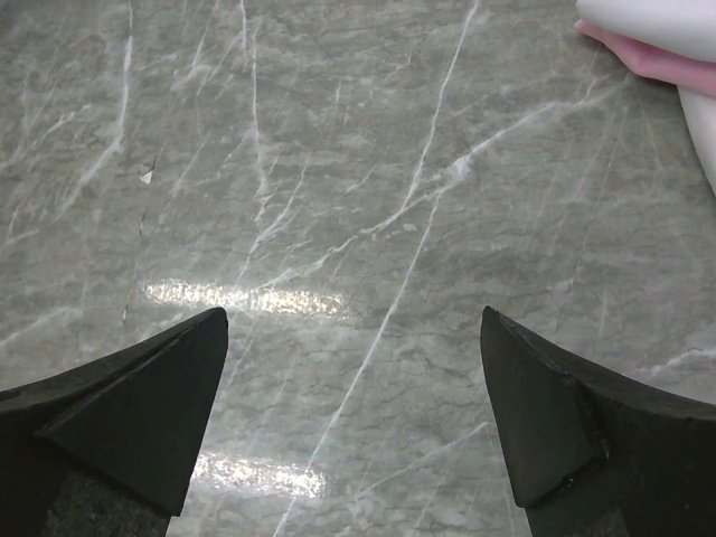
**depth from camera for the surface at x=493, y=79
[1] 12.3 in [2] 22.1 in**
[1] 12.3 in

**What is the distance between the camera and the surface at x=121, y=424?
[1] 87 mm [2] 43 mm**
[1] 87 mm

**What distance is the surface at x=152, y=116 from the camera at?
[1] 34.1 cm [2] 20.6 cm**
[1] 34.1 cm

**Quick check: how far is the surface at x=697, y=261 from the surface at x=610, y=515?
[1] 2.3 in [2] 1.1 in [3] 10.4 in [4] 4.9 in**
[3] 10.4 in

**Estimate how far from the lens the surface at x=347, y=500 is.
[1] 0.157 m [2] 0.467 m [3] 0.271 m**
[3] 0.271 m

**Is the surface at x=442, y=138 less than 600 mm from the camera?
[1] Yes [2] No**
[1] Yes

